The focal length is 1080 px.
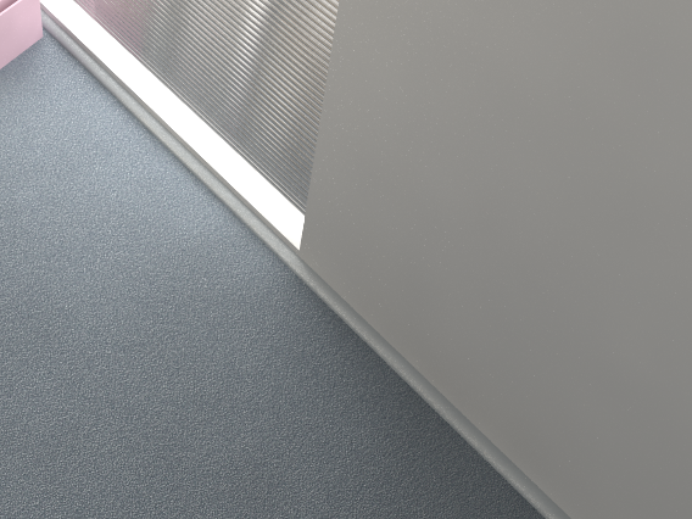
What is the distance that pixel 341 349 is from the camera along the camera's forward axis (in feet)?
9.22

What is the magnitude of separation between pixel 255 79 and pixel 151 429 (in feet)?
3.12

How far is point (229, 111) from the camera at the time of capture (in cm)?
302

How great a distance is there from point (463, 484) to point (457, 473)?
30 mm

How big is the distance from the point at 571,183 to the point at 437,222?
43cm

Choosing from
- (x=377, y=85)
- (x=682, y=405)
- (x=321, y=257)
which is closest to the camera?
(x=682, y=405)

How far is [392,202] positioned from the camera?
2508mm

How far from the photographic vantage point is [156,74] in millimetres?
3249

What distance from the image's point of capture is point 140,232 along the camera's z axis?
2.97 m

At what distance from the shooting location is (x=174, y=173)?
3.13m

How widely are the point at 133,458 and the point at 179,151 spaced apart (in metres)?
1.02

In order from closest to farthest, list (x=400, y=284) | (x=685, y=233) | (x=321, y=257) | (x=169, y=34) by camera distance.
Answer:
(x=685, y=233), (x=400, y=284), (x=321, y=257), (x=169, y=34)

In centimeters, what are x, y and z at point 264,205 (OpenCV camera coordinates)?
(-23, -15, 303)

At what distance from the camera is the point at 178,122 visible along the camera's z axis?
10.5 feet

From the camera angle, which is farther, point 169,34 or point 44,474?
point 169,34

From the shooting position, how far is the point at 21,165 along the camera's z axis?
307 cm

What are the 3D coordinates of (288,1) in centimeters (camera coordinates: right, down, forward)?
(-14, -62, 257)

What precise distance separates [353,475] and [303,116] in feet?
2.95

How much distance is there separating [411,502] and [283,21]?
3.90 ft

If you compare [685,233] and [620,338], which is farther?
[620,338]

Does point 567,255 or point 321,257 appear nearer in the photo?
point 567,255

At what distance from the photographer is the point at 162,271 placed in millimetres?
2894

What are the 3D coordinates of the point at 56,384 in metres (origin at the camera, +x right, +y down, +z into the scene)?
(-0.71, 0.31, 2.62)
